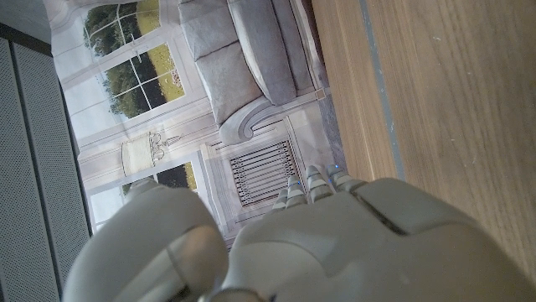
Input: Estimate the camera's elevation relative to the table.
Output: 148 mm.
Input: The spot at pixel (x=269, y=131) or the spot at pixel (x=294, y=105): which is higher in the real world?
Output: The spot at pixel (x=269, y=131).
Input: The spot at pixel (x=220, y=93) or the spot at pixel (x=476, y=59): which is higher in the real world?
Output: The spot at pixel (x=220, y=93).
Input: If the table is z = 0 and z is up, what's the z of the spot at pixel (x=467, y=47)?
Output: 0 mm.
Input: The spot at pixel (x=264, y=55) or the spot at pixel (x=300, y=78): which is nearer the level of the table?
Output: The spot at pixel (x=300, y=78).
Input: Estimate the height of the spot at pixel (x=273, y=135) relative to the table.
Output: 187 mm.
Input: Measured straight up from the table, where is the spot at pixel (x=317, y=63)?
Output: 20 mm.
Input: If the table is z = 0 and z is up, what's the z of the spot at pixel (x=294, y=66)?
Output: 85 mm.
